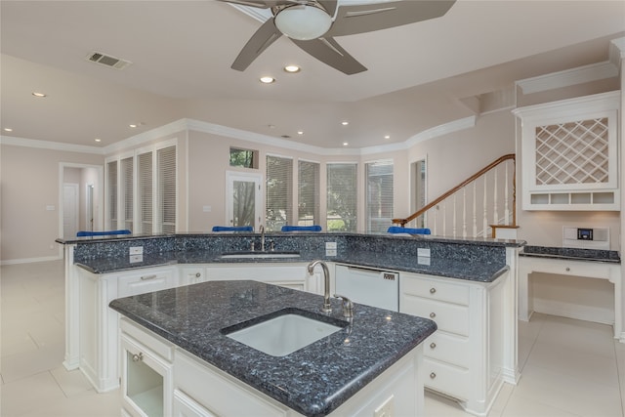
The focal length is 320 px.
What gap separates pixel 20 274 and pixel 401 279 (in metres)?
6.93

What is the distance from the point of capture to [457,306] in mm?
2061

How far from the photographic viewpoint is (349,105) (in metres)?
4.75

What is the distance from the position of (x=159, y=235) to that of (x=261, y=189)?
3.63m

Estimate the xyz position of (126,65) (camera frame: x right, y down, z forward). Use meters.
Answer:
(-1.66, -1.27, 2.88)

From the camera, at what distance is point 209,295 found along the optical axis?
5.12ft

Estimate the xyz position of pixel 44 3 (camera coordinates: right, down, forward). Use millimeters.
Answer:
(-1656, -1267, 1989)

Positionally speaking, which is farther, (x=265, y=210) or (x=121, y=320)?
(x=265, y=210)

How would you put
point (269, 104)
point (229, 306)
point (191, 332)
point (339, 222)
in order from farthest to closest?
point (339, 222)
point (269, 104)
point (229, 306)
point (191, 332)

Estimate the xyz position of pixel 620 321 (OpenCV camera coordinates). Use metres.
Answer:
(2.90, 1.07, 3.03)

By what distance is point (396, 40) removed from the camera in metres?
2.43

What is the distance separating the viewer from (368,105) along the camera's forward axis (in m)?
4.71

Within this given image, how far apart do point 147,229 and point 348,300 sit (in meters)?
6.68

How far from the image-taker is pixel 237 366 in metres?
0.86

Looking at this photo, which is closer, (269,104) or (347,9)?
(347,9)

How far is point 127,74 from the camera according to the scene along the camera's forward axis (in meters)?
3.07

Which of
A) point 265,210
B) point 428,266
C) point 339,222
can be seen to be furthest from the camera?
point 339,222

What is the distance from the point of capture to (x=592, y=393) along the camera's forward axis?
2.23 metres

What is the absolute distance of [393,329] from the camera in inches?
44.6

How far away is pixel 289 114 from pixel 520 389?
172 inches

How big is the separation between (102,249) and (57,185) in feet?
21.1

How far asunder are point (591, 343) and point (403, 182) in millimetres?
4714

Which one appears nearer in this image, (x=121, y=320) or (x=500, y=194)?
(x=121, y=320)
